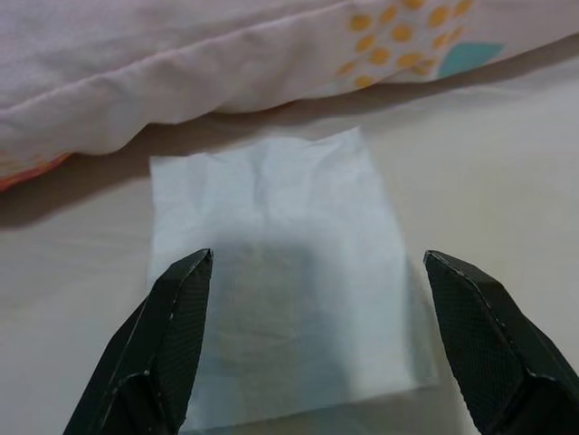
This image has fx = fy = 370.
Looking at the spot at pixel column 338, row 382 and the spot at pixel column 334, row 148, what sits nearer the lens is the spot at pixel column 338, row 382.
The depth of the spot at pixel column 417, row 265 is five inches.
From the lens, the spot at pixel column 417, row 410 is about four inches away.
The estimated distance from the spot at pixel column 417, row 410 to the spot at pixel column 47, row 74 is six inches.
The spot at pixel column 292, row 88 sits six inches from the camera.
